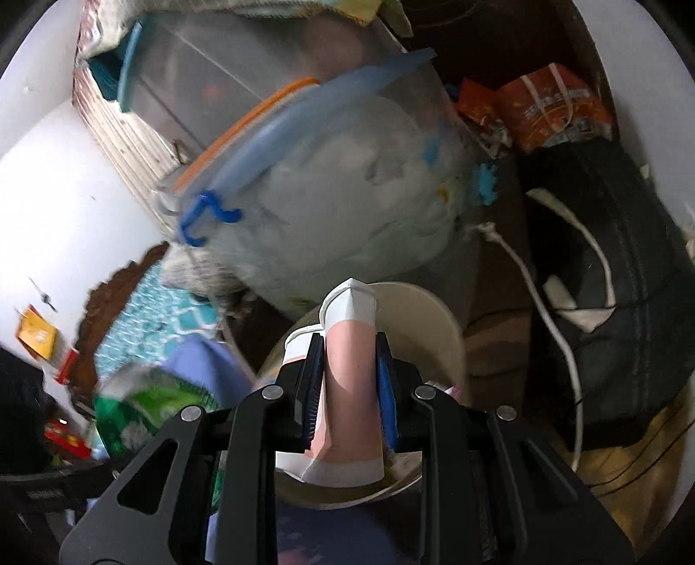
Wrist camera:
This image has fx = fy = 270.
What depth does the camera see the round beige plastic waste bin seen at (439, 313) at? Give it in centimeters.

19.5cm

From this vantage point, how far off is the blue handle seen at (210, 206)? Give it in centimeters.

25.6cm

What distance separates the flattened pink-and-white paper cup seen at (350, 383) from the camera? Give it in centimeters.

9.1cm

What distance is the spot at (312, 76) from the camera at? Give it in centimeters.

23.0cm

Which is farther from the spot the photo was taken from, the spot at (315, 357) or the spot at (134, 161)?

The spot at (134, 161)

